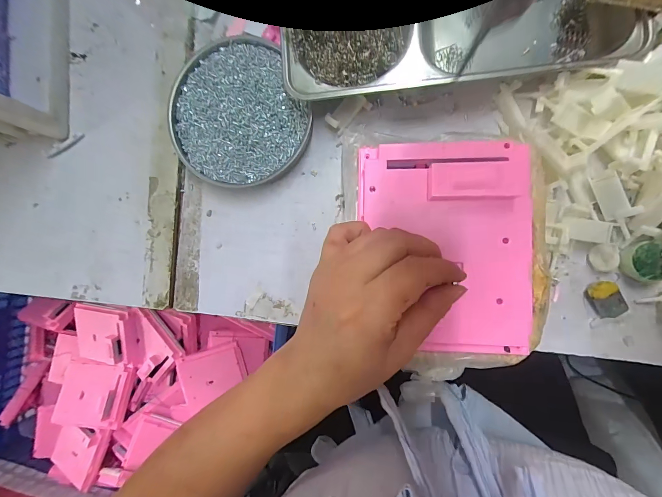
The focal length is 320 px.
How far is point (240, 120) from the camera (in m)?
0.298
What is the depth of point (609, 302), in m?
0.261
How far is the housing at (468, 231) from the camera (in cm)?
24.5
